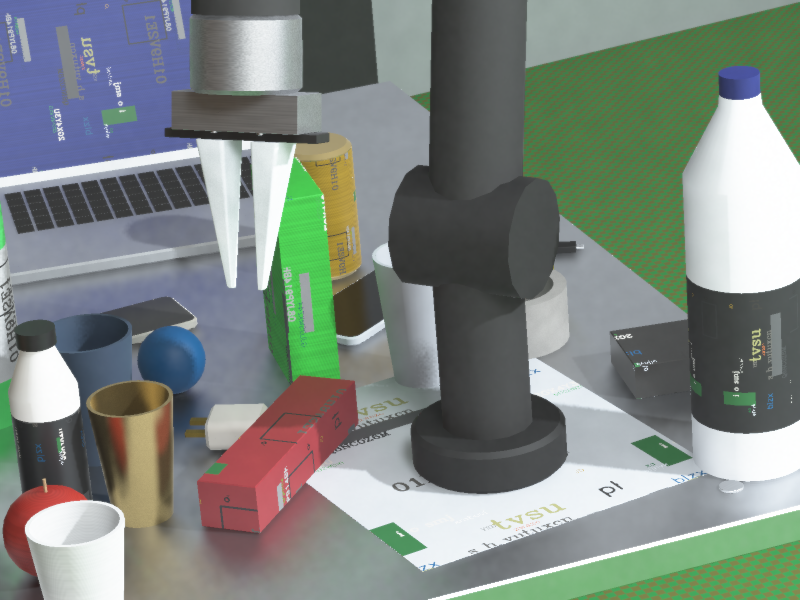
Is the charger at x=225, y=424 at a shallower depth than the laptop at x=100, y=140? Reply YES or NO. YES
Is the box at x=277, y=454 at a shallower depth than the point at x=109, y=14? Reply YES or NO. YES
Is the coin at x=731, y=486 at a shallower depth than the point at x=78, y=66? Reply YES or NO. YES
